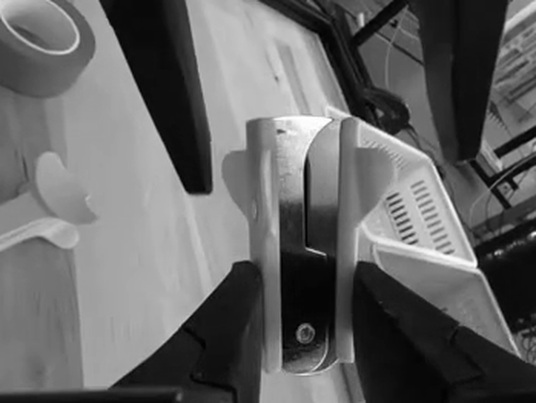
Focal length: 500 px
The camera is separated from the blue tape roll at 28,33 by 0.261 metres.
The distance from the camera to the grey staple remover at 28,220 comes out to 0.201 metres.
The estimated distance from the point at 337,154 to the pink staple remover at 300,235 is 0.018 metres.
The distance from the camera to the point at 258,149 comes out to 0.099 metres.
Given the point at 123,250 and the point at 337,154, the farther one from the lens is the point at 123,250.
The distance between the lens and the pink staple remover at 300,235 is 0.100 metres.
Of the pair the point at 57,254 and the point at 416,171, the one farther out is the point at 416,171.
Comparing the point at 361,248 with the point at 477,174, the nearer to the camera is the point at 361,248.
